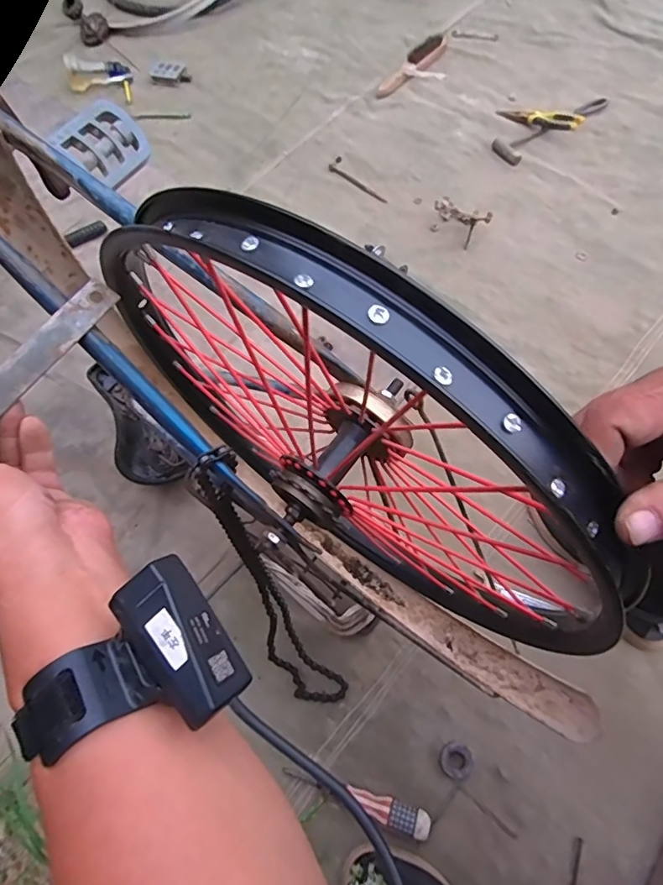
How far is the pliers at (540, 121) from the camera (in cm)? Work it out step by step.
Opposite edges: (497, 115), (585, 119)
True span across the line of sight ≈ 20.8 cm
Span in pixels = √((585 − 497)² + (119 − 115)²) = 88 px
Focal length ≈ 500 px
Depth = focal length × true span / span in pixels = 500 × 20.8 / 88 = 118.2 cm
